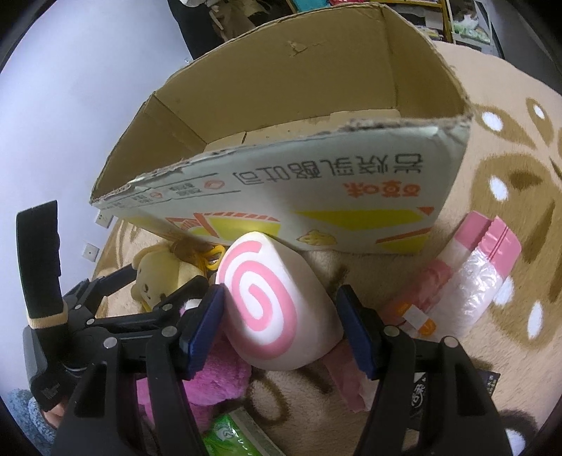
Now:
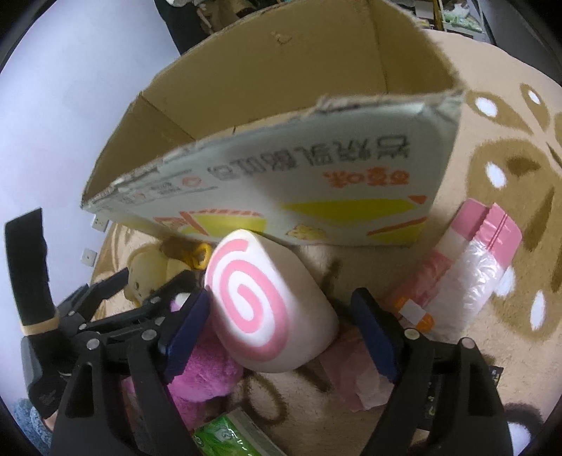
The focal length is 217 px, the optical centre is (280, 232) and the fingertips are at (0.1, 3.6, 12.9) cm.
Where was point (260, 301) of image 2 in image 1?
[270, 301]
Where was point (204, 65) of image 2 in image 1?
[219, 70]
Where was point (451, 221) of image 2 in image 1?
[454, 232]
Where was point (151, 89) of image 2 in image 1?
[164, 89]
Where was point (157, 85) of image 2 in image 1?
[171, 86]
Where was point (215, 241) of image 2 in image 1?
[226, 243]
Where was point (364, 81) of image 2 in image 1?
[375, 94]
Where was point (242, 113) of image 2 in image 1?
[254, 118]
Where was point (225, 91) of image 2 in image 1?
[239, 95]
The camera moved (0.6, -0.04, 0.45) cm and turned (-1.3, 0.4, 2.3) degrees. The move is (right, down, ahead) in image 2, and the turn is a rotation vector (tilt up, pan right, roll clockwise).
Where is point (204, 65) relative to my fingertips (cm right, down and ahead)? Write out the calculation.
Same point in image 1: (219, 70)
Lens distortion: too large to triangulate
Depth by eye: about 14.5 cm
Right of the camera: about -6.9 cm
Down from the camera: about -15.2 cm
Offset = (right, down, depth) - fingertips = (-6.9, -15.2, 14.5) - (0.1, 3.6, 12.9) = (-7.0, -18.8, 1.6) cm
Is that point where the fingertips would close? no
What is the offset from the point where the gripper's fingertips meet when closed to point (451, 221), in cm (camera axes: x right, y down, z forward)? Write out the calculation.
Same point in image 1: (454, 232)
Lens distortion: too large to triangulate
Depth by eye: about 11.0 cm
Right of the camera: about 11.2 cm
Down from the camera: about -0.7 cm
Offset = (right, down, depth) - fingertips = (11.2, -0.7, 11.0) - (0.1, 3.6, 12.9) = (11.1, -4.3, -1.9) cm
Is that point where the fingertips would close? no
